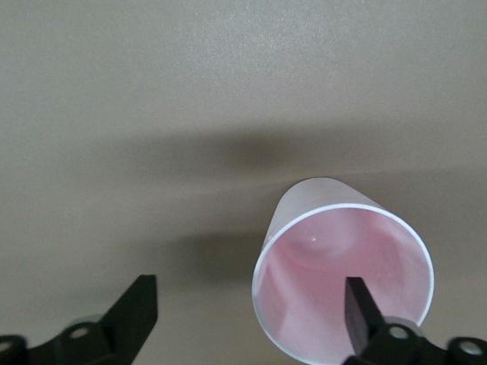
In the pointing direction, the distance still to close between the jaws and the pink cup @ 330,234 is 5.8 cm.
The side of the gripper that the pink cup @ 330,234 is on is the right.
